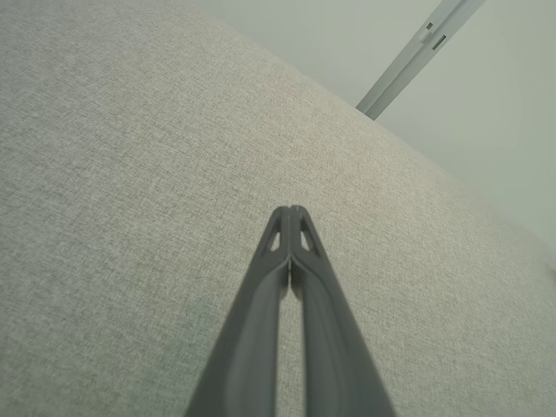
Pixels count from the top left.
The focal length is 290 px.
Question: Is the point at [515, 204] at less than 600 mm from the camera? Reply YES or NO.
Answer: NO

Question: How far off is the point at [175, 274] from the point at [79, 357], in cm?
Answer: Looks like 5 cm.

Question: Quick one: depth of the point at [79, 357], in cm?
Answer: Its depth is about 11 cm.

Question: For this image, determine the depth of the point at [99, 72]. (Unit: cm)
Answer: About 19 cm.

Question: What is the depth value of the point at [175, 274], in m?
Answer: It's 0.15 m away.

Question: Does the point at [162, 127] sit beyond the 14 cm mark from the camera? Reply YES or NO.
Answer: YES

